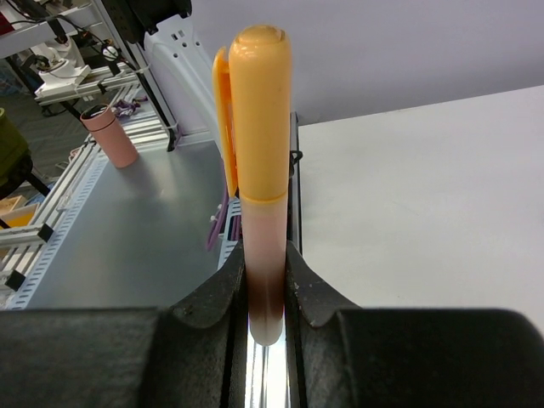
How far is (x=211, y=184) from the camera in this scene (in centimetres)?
66.4

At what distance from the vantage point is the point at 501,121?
1.960 feet

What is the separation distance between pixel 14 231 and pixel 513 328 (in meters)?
0.834

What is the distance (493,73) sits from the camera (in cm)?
68.7

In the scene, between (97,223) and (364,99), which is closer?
(97,223)

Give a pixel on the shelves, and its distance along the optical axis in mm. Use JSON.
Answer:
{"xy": [96, 88], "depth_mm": 1137}

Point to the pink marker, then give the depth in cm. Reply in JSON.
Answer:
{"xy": [262, 255], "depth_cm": 10.6}

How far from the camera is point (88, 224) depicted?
0.663m

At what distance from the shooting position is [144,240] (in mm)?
600

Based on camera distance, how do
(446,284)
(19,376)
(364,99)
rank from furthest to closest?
(364,99)
(446,284)
(19,376)

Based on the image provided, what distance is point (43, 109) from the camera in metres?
3.372

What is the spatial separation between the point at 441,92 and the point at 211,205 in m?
0.554

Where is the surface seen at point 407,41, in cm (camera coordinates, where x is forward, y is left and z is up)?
(64.8, -27.0, 32.2)

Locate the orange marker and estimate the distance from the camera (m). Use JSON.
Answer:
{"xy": [259, 127], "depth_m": 0.080}

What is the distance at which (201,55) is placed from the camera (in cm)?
42.5

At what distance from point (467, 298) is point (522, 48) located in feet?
1.812

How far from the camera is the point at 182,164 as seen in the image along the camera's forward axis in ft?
2.402

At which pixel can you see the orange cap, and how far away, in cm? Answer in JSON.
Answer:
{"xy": [257, 110], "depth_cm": 7.6}

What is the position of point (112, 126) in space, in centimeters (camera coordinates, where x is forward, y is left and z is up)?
(71.5, 34.2, 17.0)

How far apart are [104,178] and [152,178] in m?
0.137

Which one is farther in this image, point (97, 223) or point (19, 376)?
point (97, 223)
